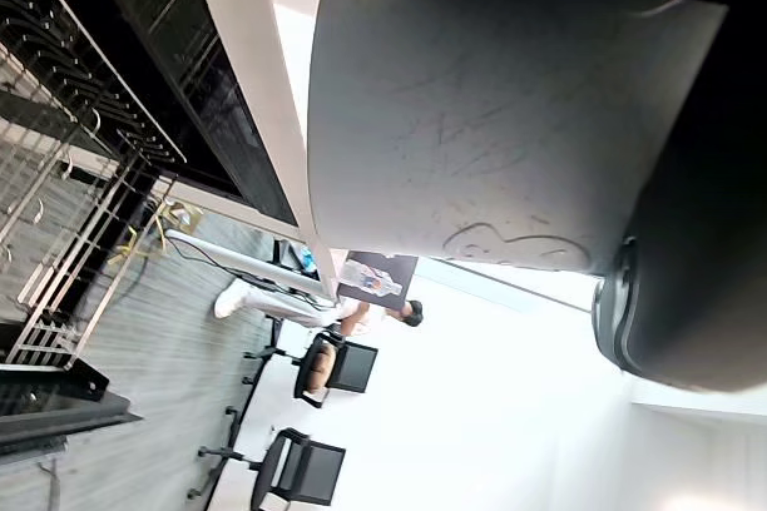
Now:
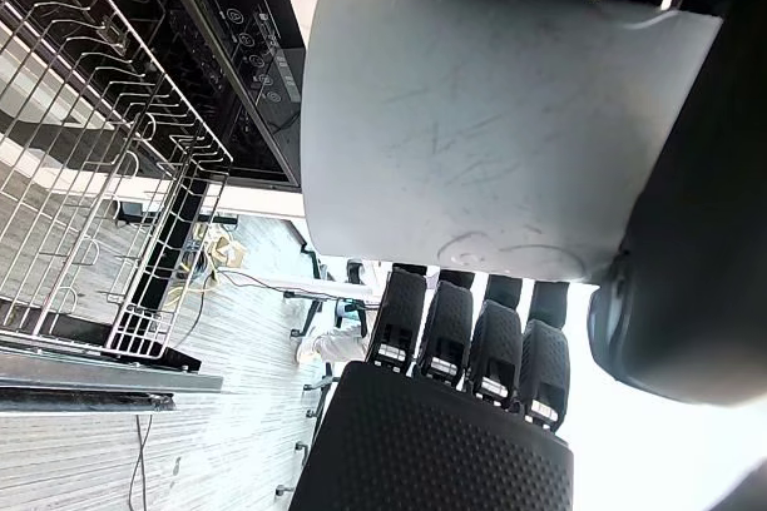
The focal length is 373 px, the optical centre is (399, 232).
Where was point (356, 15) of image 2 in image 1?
moved
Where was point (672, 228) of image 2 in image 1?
on the gripper
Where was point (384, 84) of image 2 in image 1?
moved
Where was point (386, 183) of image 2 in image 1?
moved
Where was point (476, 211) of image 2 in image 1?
moved
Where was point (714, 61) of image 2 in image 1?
on the gripper
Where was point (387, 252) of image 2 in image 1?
moved
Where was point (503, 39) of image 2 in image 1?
moved
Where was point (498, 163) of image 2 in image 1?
moved
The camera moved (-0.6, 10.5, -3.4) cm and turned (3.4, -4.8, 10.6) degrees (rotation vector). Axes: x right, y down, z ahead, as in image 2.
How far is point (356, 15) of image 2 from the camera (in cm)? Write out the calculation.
In image 1: it moved, so can't triangulate
Depth ≈ 5.6 cm
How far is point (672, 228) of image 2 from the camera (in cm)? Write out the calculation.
In image 1: it moves with the camera, so can't triangulate
Depth ≈ 4.4 cm
